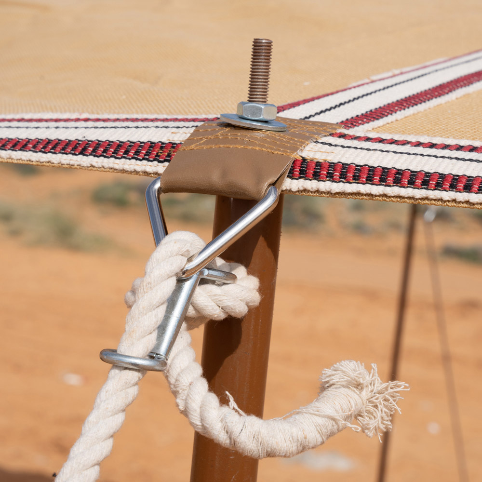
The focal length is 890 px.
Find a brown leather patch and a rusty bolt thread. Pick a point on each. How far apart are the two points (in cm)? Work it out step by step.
Brown leather patch: at (238, 157), depth ≈ 38.1 cm
Rusty bolt thread: at (260, 71), depth ≈ 40.2 cm
Offset across the image ≈ 4.2 cm
Depth offset = 40.2 − 38.1 = 2.1 cm
Total distance = √(offset across the image² + depth offset²) = √(4.2² + 2.1²) = 4.7 cm
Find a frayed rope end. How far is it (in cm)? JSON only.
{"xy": [369, 394], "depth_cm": 35.6}
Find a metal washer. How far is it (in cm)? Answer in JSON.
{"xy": [252, 123], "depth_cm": 39.7}
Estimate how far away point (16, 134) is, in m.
0.477
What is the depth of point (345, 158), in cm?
39.9
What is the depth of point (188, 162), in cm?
38.8
